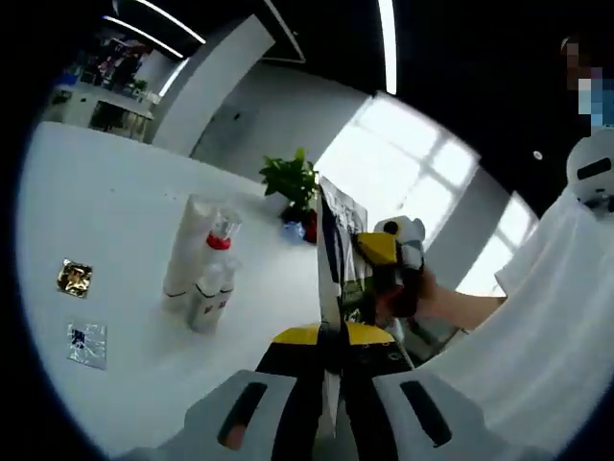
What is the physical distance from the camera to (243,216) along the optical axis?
77.9 cm

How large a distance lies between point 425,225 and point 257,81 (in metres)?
3.413

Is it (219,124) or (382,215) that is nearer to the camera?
(382,215)

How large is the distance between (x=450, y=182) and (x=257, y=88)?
125.85 inches

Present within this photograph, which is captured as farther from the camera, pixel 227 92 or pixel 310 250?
pixel 227 92

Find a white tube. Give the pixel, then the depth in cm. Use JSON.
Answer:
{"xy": [182, 252], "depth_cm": 20.4}

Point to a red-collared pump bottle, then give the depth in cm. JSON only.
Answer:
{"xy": [216, 252], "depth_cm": 25.4}

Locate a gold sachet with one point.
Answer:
(74,278)

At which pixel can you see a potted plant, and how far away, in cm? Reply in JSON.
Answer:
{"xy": [288, 177], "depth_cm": 102.8}

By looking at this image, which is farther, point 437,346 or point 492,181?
point 437,346

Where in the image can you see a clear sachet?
[86,343]

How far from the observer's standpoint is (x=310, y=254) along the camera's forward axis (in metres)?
0.918

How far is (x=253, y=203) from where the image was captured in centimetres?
105.3

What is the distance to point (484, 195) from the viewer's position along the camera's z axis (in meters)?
1.913

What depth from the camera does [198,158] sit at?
2750 mm

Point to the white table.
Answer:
(114, 201)

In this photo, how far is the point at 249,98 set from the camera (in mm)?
2562

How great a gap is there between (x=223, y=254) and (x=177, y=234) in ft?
0.269

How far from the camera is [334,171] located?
239.4cm

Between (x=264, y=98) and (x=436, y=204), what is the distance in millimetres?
2903

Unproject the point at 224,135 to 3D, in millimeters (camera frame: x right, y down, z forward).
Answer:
(-1619, -1606, 2657)

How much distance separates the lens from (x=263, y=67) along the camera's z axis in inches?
99.10

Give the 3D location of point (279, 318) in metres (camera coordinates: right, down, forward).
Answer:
(-0.100, 0.173, 0.401)
